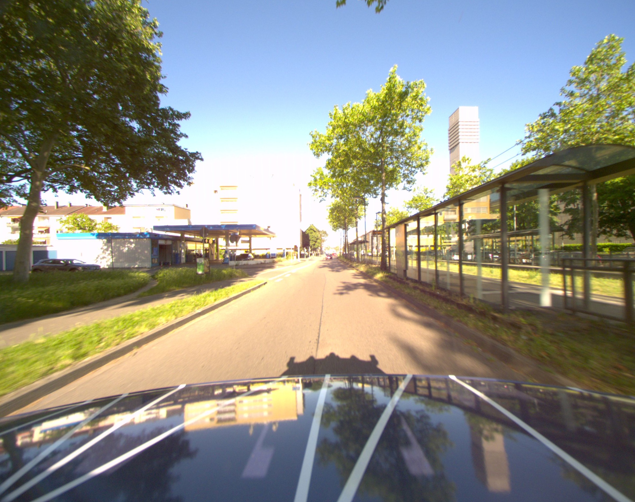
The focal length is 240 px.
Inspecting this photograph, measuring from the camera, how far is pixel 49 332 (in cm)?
529

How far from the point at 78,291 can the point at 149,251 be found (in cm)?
2432

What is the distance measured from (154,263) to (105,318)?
1091 inches

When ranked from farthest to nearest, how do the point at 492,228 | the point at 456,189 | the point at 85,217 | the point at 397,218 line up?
the point at 85,217 > the point at 397,218 > the point at 492,228 > the point at 456,189

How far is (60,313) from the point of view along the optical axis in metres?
6.80

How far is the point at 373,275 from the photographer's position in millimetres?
13544

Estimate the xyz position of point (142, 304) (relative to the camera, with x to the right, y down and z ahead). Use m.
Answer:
(-5.53, 1.71, 7.97)

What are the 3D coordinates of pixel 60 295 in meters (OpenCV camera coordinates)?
(-7.51, 1.31, 7.47)

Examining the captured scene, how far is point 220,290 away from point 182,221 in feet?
209

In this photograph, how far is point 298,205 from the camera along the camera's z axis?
6377 centimetres

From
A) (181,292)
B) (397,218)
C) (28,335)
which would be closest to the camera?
(28,335)

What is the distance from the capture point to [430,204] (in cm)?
3864

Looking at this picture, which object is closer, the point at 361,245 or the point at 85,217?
the point at 361,245

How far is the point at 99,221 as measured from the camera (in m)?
55.0

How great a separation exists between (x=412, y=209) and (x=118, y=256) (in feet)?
138

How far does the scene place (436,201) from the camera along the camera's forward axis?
37.6m

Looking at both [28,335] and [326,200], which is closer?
[28,335]

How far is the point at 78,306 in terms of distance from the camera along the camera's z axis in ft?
24.2

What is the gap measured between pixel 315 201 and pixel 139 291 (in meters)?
19.4

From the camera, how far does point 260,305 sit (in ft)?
26.2

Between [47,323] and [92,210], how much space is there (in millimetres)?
83939

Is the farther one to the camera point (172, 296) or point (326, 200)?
point (326, 200)

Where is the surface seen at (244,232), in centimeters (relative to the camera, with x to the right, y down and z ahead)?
(-1116, -284, 3823)
